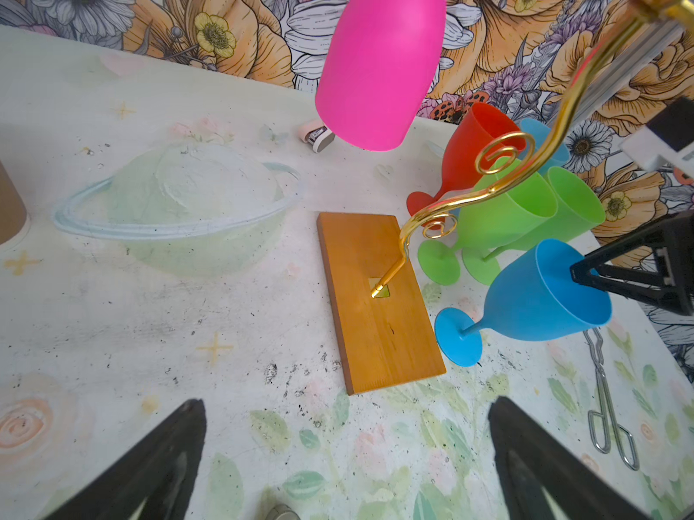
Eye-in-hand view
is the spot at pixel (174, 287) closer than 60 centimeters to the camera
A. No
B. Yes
B

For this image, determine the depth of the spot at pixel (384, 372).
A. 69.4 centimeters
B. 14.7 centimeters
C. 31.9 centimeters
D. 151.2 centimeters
C

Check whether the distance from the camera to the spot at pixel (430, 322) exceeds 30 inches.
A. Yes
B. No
B

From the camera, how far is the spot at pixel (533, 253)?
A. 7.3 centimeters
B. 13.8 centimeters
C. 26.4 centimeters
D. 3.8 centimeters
C

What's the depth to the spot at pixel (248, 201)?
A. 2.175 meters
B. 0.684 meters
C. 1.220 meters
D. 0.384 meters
D

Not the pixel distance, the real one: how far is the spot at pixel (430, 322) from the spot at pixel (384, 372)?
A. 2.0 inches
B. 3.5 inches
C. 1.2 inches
B

